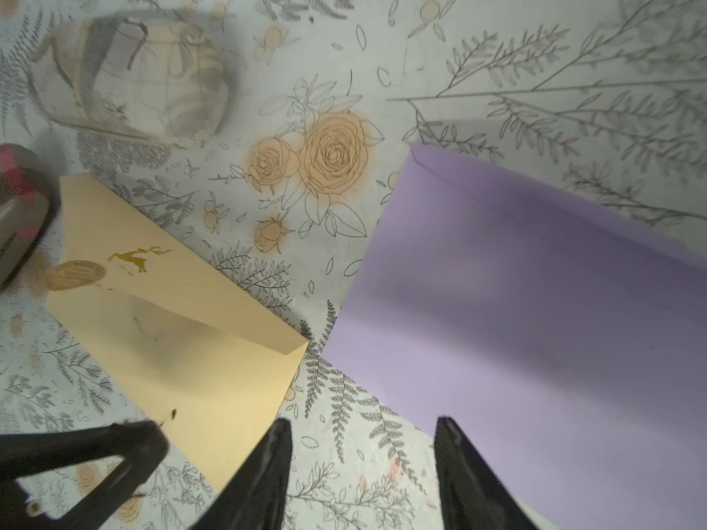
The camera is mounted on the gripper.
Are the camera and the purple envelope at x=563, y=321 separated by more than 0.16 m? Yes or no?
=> no
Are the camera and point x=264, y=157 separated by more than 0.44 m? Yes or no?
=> no
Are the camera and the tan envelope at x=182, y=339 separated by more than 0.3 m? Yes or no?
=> no
